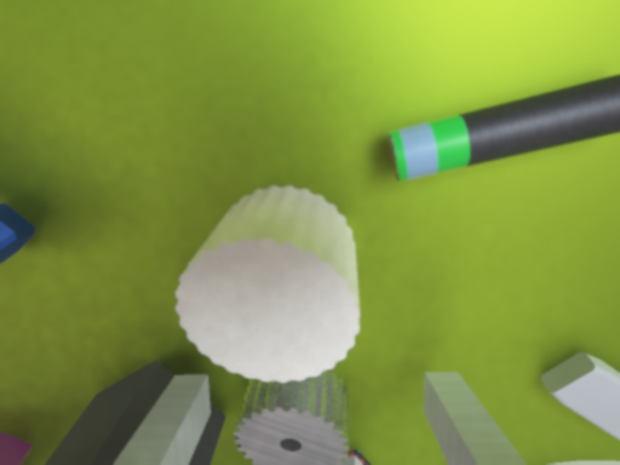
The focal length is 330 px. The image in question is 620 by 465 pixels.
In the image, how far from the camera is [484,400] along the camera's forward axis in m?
0.109

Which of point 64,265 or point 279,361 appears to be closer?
point 279,361

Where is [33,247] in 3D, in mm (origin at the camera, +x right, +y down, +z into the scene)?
(-80, 4, 96)

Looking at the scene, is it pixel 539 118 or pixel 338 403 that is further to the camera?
pixel 338 403

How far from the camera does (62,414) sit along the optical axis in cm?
13.4

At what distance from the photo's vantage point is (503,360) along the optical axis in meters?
0.100

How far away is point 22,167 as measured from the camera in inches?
3.31

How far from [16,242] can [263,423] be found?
8.3 cm

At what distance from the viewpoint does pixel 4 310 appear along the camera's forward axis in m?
0.109

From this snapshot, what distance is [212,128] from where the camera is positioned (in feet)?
0.248

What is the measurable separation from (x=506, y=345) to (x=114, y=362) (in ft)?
0.422

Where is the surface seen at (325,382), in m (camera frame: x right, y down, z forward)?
(0.005, 0.046, 0.103)

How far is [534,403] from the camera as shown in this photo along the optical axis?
108mm

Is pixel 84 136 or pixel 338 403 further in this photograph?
pixel 338 403

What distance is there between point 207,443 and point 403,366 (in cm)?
7.1

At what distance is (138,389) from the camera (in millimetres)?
103

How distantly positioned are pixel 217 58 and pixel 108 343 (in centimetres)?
9.8

